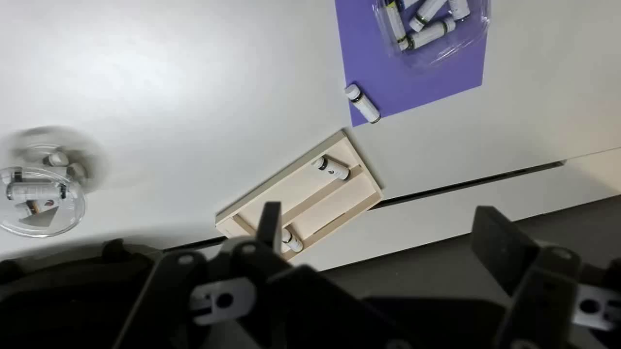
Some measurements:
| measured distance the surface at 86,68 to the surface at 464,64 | 59.1 centimetres |
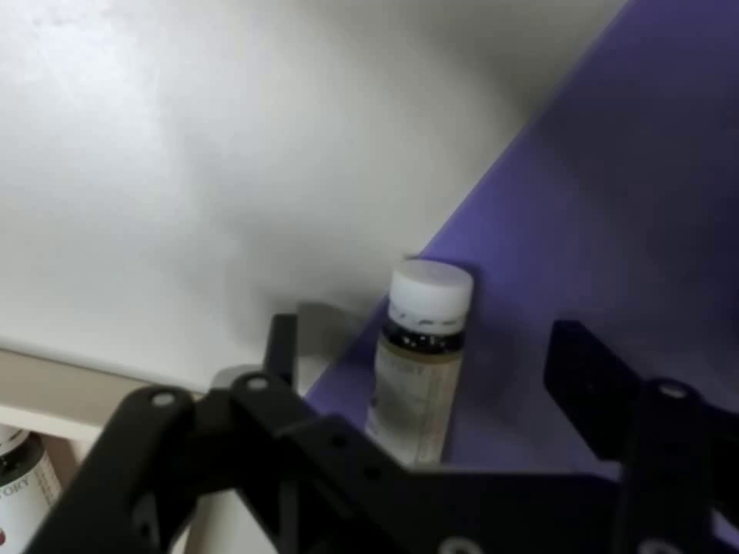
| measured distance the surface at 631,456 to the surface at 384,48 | 10.9 centimetres |
